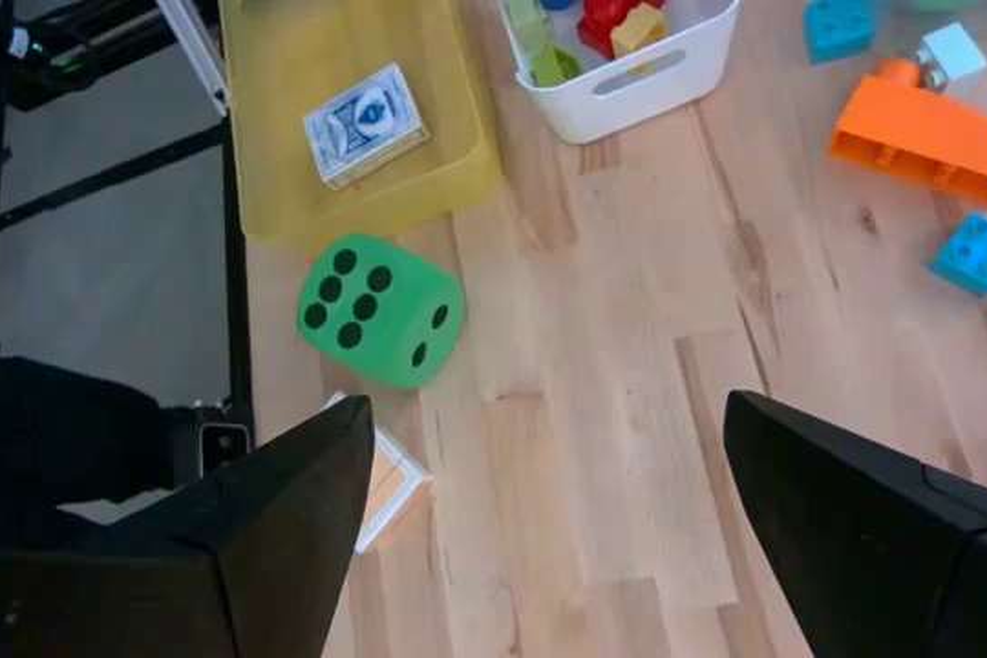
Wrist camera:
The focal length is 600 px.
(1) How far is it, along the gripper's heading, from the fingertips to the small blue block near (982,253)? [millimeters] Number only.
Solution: 211
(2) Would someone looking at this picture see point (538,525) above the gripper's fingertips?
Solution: no
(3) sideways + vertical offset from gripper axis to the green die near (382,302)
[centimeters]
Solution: left 8.4, down 5.6
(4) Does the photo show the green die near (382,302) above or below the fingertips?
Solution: above
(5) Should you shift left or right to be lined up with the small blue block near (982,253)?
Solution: right
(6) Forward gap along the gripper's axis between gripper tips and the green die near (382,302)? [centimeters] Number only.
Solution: 24.1
